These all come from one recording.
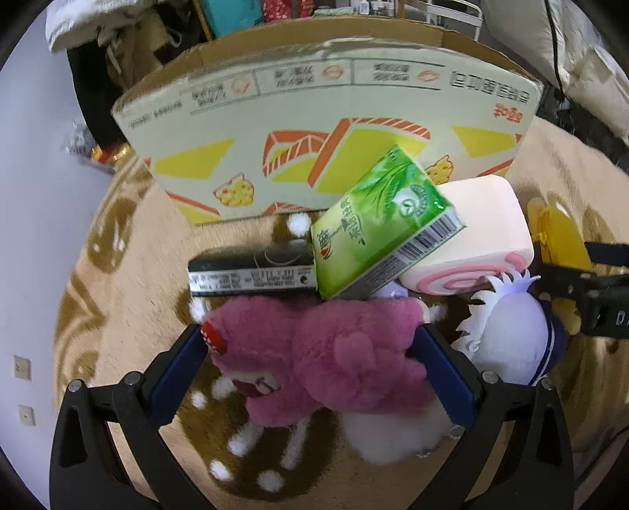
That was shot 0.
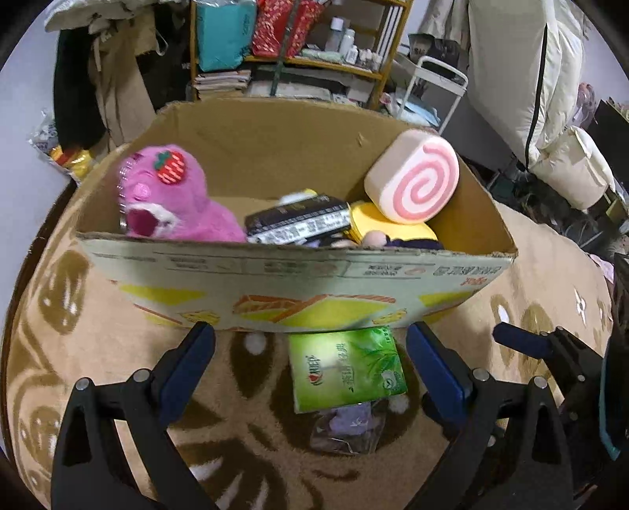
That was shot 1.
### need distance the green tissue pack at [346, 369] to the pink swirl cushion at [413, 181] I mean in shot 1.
14.1 centimetres

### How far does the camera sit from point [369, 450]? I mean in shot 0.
8.9 centimetres

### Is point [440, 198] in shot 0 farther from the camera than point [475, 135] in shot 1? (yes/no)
no

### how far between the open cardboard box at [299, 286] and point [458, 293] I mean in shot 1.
10.7 centimetres

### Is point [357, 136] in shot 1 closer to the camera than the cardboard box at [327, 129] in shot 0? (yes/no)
no

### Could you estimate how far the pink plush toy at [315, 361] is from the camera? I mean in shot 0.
9.0 centimetres

